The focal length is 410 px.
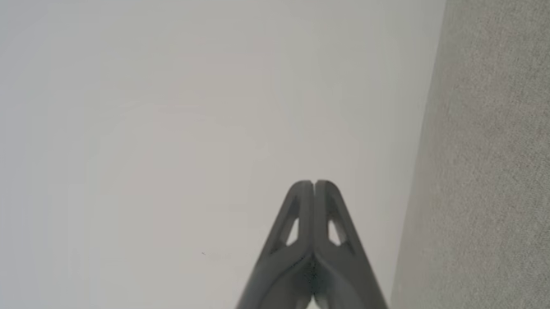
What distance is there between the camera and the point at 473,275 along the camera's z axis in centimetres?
27.6

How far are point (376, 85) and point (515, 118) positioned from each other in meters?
0.379

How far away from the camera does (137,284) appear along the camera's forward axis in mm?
762

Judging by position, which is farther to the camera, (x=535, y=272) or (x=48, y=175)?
(x=48, y=175)

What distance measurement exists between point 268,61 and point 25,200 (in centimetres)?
43.8

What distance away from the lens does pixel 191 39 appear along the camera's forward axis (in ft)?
1.792

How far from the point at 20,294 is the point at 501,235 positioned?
2.673 feet

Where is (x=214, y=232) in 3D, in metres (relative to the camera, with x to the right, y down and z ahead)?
(-0.099, 0.127, 0.696)

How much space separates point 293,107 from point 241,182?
0.479 ft

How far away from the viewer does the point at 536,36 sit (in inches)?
7.66

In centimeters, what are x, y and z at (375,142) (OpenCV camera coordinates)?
(15.7, -1.8, 62.5)

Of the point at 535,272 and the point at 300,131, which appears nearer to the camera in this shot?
the point at 535,272

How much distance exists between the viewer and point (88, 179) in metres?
0.649

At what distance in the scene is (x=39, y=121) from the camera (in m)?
0.597

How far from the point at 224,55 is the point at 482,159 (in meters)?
0.390

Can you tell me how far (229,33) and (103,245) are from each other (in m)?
0.421

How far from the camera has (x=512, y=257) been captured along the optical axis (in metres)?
0.223

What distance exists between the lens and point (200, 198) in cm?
67.1

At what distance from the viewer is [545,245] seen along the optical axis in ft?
0.631

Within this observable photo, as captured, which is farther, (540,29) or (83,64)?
(83,64)

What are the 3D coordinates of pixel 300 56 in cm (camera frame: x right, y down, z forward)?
(3.6, -13.8, 56.2)
